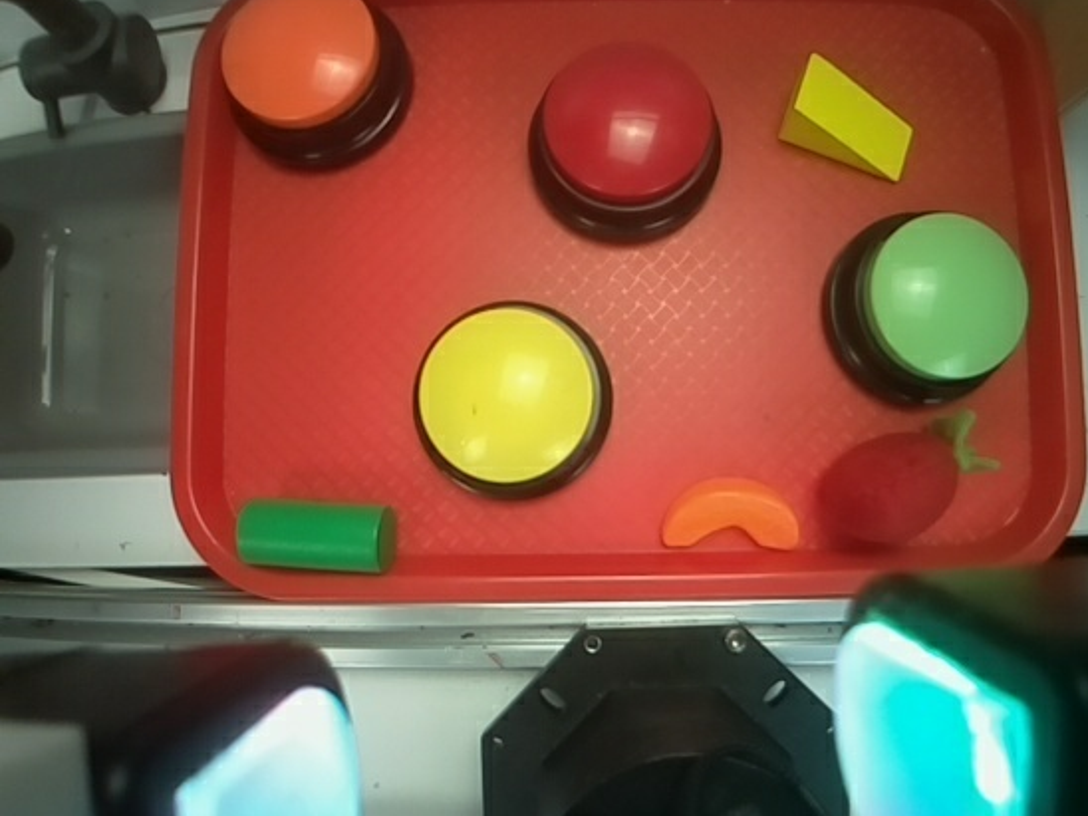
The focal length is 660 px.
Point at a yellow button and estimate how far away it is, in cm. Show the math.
Position in the image: (509, 406)
Edge pixels: (417, 397), (606, 397)
Span in pixels = 606 - 417 = 189 px
True span: about 7.7 cm
Depth = focal length * true span / span in pixels = 660 * 7.7 / 189 = 26.9 cm
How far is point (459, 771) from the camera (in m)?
0.284
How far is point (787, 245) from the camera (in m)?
0.305
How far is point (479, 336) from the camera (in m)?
0.264
